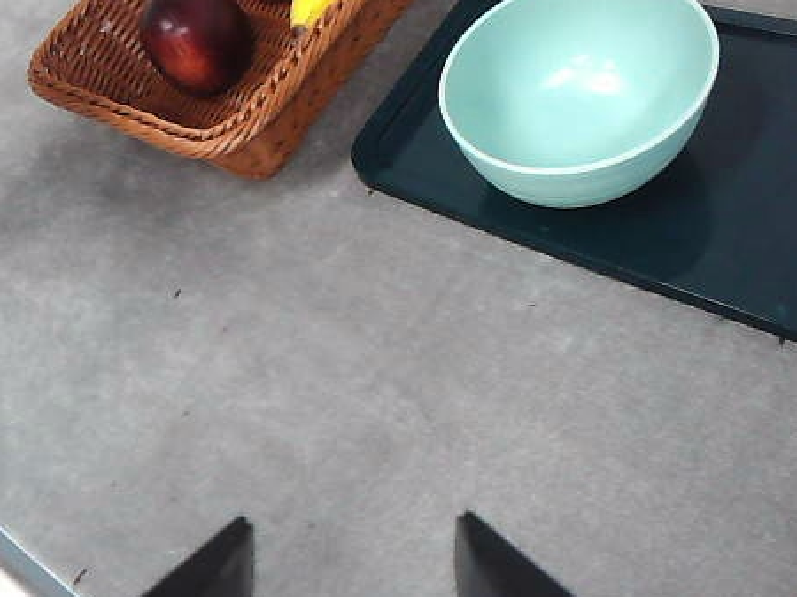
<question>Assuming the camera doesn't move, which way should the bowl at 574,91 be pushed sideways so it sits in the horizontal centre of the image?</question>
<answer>left</answer>
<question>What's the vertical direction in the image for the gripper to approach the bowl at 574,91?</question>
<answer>up</answer>
